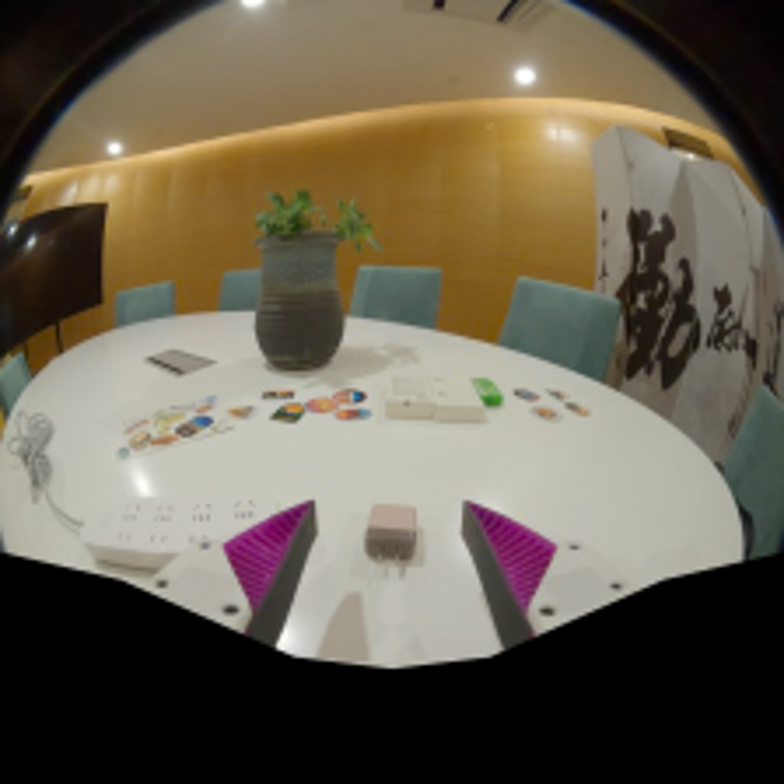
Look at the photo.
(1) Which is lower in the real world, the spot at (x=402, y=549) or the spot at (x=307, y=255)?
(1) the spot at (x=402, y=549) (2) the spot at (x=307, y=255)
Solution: 1
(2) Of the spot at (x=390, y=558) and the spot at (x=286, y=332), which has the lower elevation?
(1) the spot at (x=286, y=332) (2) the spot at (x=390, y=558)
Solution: 2
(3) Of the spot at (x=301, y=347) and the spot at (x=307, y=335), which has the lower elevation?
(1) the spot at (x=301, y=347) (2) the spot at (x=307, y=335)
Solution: 1
